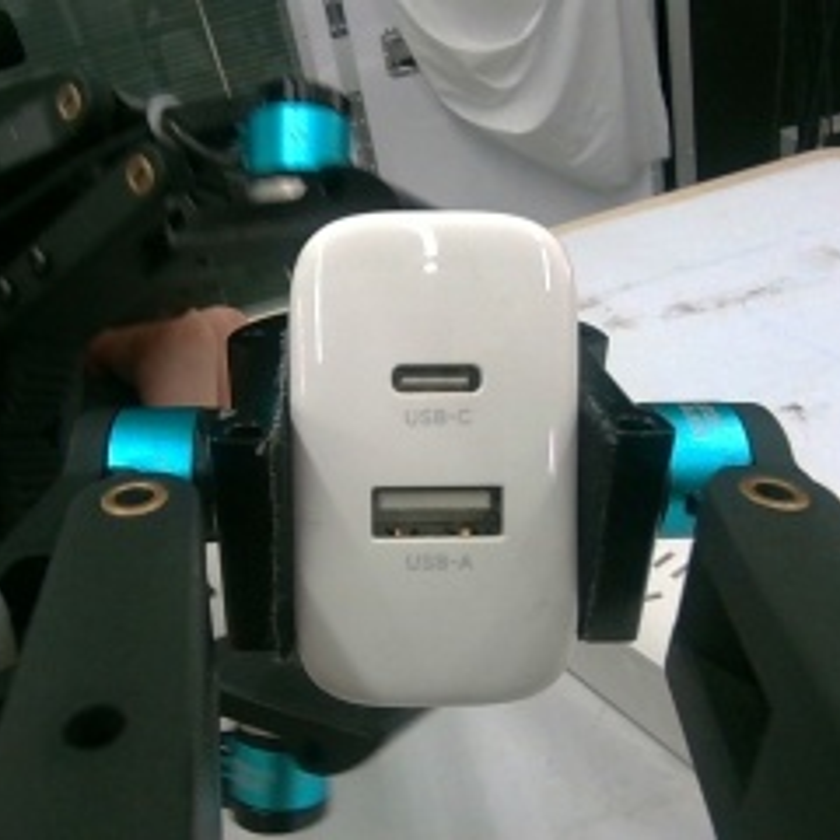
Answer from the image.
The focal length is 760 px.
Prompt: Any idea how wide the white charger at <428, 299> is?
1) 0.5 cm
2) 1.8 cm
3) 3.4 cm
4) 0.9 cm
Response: 3

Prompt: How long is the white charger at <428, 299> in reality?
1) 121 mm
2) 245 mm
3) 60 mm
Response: 3

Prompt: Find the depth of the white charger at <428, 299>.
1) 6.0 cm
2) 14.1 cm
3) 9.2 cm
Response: 3

